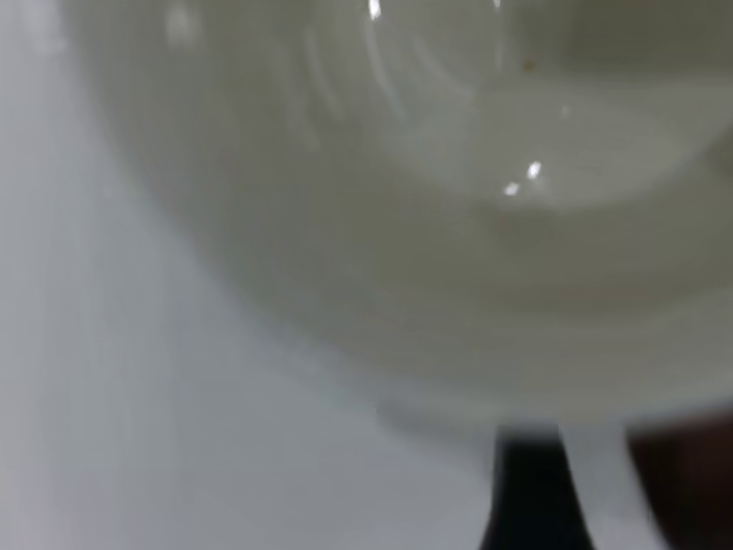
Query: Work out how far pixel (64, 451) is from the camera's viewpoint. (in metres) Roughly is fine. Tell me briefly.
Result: Roughly 0.23m from the viewpoint.
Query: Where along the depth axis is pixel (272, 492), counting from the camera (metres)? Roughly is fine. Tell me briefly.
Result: 0.21m or so.
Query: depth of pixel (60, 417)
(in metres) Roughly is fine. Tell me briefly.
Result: Estimated at 0.22m.
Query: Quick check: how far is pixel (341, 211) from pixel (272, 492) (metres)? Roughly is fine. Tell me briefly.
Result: Somewhere around 0.07m.
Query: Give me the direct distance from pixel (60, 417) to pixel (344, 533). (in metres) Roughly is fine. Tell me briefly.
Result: ~0.08m
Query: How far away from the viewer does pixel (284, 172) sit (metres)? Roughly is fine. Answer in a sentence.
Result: I'd say 0.19m.
